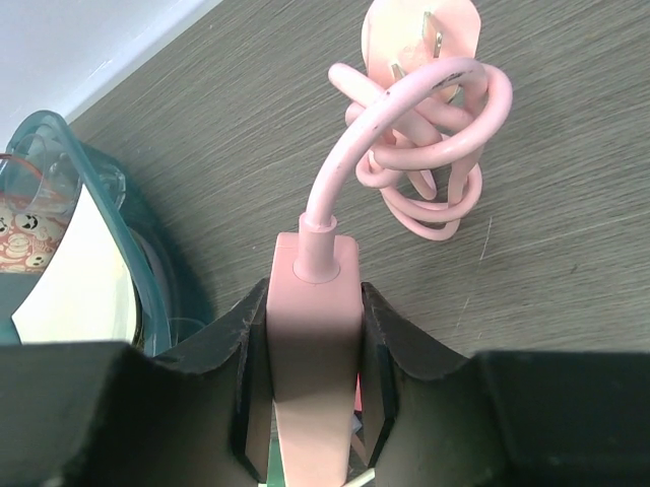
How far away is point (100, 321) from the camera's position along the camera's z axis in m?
0.334

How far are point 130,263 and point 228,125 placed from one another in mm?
161

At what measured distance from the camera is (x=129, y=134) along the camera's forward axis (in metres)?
0.468

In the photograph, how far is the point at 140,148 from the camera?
0.452 m

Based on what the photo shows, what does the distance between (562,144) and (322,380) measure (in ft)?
0.678

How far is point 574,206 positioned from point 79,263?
0.419 meters

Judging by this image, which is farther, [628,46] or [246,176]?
[246,176]

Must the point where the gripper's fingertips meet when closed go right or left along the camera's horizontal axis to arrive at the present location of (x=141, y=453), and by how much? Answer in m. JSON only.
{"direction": "left", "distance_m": 0.016}

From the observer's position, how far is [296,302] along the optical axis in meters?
0.109

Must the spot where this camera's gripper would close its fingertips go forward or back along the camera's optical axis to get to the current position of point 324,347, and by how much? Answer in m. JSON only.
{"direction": "back", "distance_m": 0.039}

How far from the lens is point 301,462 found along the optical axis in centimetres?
15.1

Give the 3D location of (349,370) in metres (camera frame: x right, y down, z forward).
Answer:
(0.007, 0.038, 0.117)

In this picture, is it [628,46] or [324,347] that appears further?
[628,46]

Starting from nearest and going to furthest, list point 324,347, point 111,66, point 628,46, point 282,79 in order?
point 324,347 → point 628,46 → point 282,79 → point 111,66

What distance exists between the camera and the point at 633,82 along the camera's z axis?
0.219 m

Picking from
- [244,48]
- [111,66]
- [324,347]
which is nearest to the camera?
[324,347]

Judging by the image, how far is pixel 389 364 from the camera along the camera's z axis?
0.245ft

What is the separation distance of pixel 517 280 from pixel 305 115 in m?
0.210

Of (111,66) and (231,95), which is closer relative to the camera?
(231,95)

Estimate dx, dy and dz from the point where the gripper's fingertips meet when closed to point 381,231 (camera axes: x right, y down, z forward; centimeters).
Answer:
(4.2, -2.6, 13.8)

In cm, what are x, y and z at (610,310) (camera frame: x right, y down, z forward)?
(15.3, 3.7, 21.2)

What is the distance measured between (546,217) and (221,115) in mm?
301

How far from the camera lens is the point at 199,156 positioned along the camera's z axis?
0.399 m

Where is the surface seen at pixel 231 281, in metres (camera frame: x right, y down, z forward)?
(-0.086, 0.035, 0.358)

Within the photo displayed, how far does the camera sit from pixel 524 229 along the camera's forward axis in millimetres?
239

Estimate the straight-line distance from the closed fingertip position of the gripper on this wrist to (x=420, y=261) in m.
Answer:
0.138
